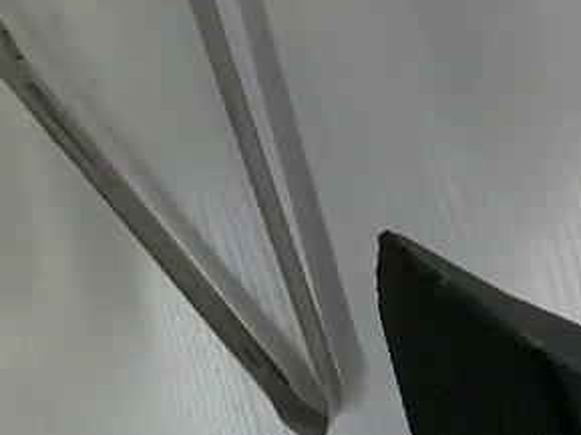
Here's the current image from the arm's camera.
point (165, 131) camera range: 324 millimetres
point (535, 224) minus point (463, 397) depth: 178 millimetres
point (165, 131) to point (441, 99) straight line: 110 millimetres
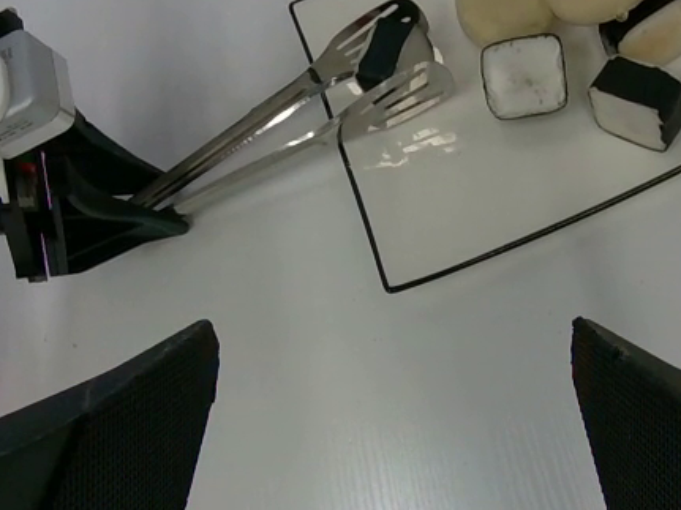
point (413, 190) camera range: 362 millimetres
point (252, 310) minus point (507, 340) depth: 71 millimetres
point (225, 370) to point (75, 40) straight line: 326 millimetres
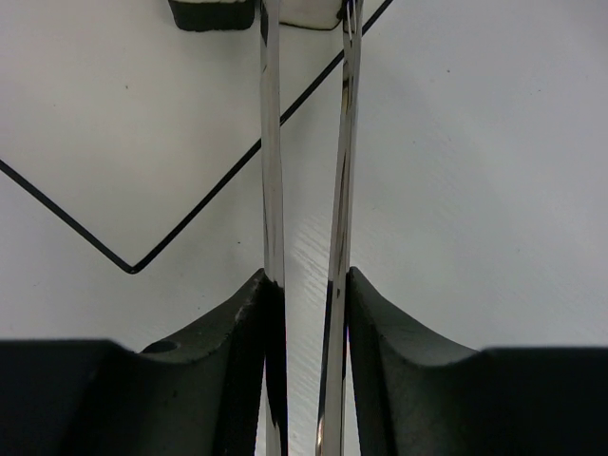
point (126, 164) camera range: 180 millimetres
point (522, 282) minus point (108, 172) depth: 48 millimetres
point (83, 17) to point (108, 172) straight line: 76 millimetres
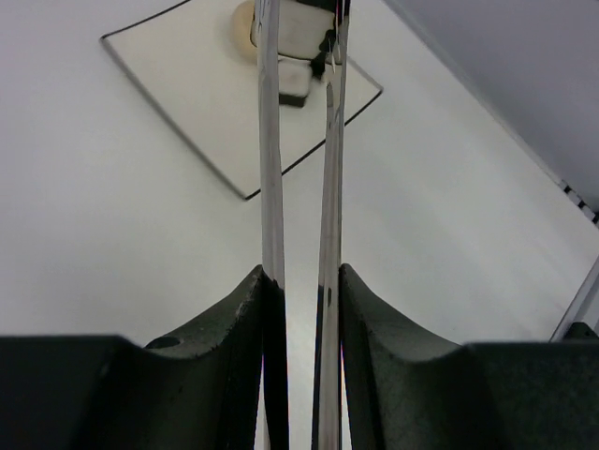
point (304, 253) camera range: 377 millimetres
point (388, 218) to point (304, 253) straight line: 108 millimetres
